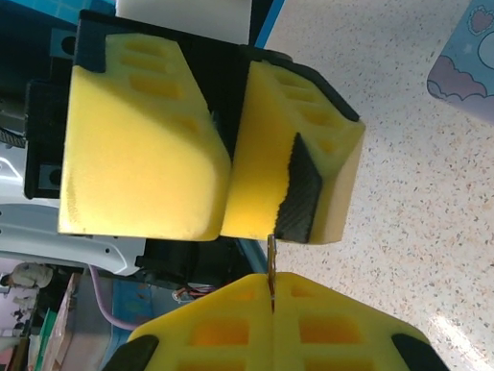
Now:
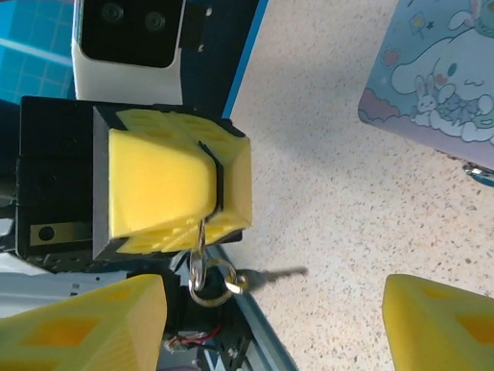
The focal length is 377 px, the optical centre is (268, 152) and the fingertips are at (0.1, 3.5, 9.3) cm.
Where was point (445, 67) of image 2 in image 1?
out of view
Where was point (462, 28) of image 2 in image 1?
out of view
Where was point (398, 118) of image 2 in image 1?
[484, 98]
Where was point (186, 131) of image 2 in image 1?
[261, 95]
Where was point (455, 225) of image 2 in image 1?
out of view
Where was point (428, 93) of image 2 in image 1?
out of view
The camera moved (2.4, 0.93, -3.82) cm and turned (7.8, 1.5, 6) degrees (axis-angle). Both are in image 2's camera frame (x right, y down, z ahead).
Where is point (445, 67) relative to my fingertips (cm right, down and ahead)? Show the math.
Match in image 1: out of view, so can't triangulate
Depth ≈ 22.2 cm
Right of the camera ≈ 10.6 cm
Down from the camera ≈ -5.1 cm
Offset = (right, down, depth) - fingertips = (10.6, -5.1, 22.2) - (0.1, 3.5, 9.3) = (10.5, -8.6, 12.9) cm
Between the fingers? no
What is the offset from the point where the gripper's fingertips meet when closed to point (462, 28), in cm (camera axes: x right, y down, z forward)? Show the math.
Match in image 1: out of view, so can't triangulate
Depth ≈ 21.8 cm
Right of the camera ≈ 11.4 cm
Down from the camera ≈ -7.3 cm
Offset = (right, down, depth) - fingertips = (11.4, -7.3, 21.8) - (0.1, 3.5, 9.3) = (11.3, -10.8, 12.5) cm
Between the fingers? no
